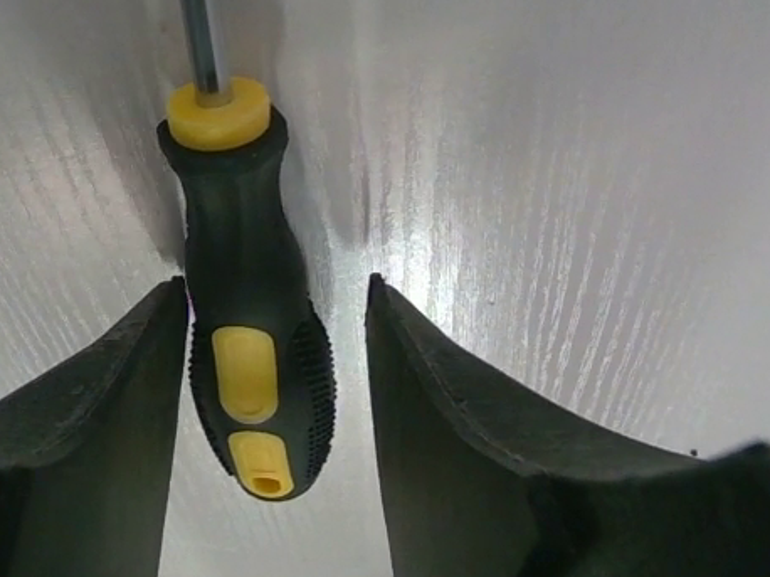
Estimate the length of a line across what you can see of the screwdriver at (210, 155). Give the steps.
Actual size ≈ 2.0 cm
Endpoints: (166, 161), (286, 145)
Size in the image = √((286 - 166)² + (161 - 145)²) = 121 px
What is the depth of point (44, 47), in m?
0.117
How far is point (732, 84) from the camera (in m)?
0.131
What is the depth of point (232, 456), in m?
0.155
